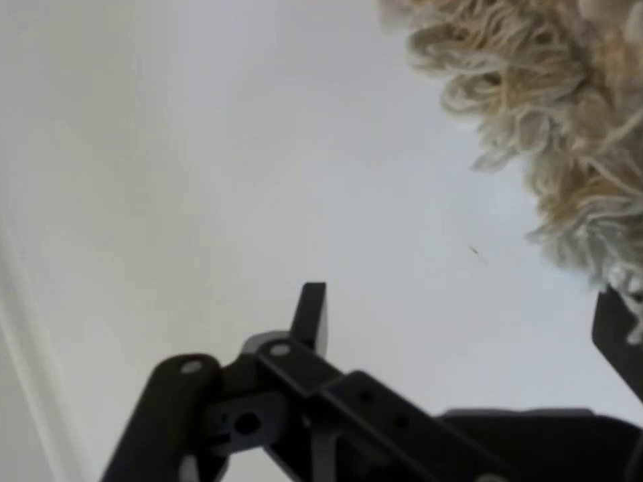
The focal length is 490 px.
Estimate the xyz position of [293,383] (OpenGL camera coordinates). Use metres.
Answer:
(-0.006, -0.029, -0.101)

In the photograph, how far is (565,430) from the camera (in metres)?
0.09

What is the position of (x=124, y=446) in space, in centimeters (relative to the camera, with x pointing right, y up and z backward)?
(-3.4, -3.5, -8.8)

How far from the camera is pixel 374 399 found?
0.09 meters

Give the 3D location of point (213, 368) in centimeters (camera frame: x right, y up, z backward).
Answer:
(-2.3, -2.8, -11.0)

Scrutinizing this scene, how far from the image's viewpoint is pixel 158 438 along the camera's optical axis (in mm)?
88

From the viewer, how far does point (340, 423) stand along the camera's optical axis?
3.45 inches

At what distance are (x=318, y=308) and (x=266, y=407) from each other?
0.104 ft

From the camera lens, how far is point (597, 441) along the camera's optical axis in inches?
3.29

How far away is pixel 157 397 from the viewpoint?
3.92 inches

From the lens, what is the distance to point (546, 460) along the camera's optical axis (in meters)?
0.08

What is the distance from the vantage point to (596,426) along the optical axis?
0.287ft

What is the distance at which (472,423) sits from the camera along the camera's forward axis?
9.0 cm
